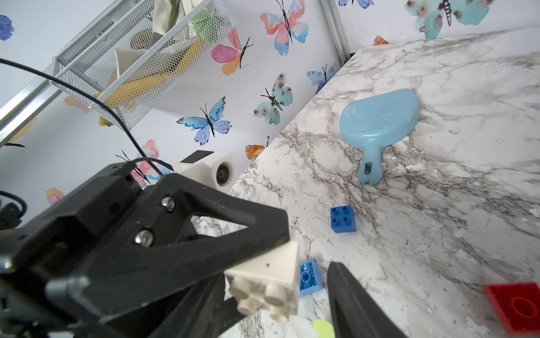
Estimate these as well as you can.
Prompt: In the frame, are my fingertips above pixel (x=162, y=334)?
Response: Yes.

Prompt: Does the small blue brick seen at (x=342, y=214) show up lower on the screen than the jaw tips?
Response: No.

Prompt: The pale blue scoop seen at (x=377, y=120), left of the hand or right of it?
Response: Right.

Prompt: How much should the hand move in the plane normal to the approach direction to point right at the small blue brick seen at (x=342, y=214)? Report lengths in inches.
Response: Right by 4.1 inches, down by 3.8 inches.

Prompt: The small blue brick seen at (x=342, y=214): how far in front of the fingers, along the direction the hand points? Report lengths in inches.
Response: 6.5 inches.

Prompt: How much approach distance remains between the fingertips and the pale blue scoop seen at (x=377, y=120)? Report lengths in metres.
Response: 0.281 metres.

